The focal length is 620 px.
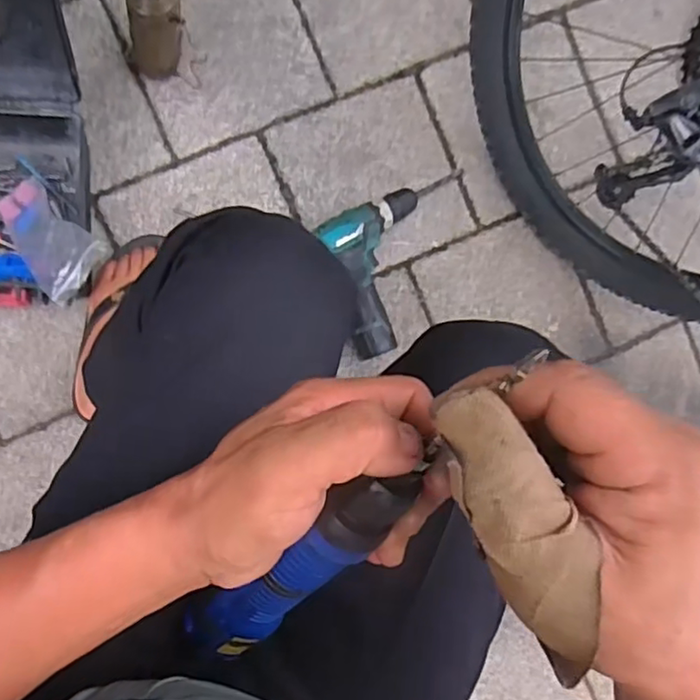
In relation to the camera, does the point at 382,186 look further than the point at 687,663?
Yes

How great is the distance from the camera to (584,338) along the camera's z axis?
1.02 m

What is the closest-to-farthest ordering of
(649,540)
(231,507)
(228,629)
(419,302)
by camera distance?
1. (649,540)
2. (231,507)
3. (228,629)
4. (419,302)

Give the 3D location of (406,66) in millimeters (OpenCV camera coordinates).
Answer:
(70, -394, 994)

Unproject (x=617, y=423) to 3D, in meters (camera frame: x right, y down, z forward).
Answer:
(0.086, 0.026, 0.214)

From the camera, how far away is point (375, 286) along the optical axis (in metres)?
0.92

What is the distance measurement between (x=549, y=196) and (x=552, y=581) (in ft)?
2.71

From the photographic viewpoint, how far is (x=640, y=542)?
207 mm

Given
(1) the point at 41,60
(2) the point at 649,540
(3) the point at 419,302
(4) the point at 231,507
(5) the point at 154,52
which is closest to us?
(2) the point at 649,540

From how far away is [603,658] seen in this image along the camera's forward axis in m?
0.21

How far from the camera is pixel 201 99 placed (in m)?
0.90

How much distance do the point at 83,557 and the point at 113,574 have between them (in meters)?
0.02

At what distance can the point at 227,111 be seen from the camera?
91.0cm

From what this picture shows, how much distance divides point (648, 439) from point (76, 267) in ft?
2.15

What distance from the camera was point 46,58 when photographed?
0.74 meters

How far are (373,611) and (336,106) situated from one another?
759 millimetres

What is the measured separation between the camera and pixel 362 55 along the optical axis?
3.195ft

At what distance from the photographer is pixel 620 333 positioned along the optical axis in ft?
3.37

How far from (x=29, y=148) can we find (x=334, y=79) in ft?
1.42

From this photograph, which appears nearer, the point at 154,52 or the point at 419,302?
the point at 154,52

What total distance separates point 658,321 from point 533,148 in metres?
0.34

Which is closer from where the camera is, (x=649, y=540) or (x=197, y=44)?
(x=649, y=540)

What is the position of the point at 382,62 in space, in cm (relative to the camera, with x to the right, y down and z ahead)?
(3.5, -39.7, 98.3)
